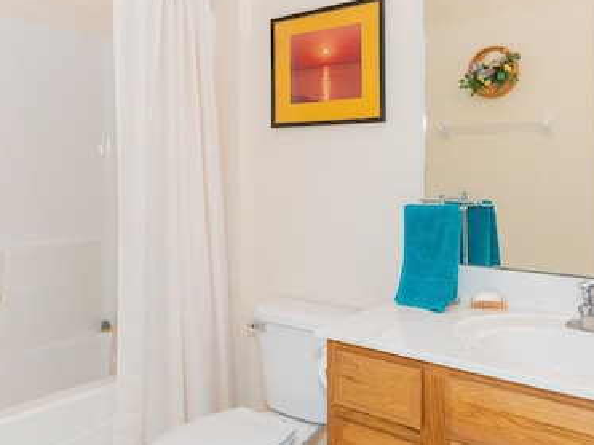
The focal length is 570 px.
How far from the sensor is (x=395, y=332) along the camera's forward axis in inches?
55.0

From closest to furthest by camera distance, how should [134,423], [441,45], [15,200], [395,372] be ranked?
1. [395,372]
2. [441,45]
3. [134,423]
4. [15,200]

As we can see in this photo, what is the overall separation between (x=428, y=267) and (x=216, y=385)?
104 cm

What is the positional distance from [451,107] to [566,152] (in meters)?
0.37

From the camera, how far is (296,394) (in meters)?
1.93

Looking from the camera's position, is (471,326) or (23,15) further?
(23,15)

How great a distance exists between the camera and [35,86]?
8.53 ft

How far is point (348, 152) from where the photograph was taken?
6.50 ft

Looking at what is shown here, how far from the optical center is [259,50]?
223 centimetres

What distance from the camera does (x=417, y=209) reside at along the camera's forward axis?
5.39 ft

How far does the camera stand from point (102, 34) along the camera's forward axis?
2845mm

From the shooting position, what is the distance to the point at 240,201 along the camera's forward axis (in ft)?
7.50

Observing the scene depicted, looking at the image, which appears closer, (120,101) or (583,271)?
(583,271)

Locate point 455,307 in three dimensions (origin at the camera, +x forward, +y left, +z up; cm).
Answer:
(163, -46, -24)

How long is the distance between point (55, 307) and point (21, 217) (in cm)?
43

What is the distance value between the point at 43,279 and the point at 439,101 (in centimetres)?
192

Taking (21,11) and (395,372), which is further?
(21,11)

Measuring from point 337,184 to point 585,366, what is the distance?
0.99m

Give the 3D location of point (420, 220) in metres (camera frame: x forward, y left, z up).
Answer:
(1.64, -0.36, 0.01)

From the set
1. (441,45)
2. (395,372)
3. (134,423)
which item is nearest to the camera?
(395,372)

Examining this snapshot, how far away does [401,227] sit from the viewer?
1.85 metres

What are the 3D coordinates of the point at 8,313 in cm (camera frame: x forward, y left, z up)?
(252, 123, -38)

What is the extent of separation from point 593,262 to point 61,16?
8.31ft
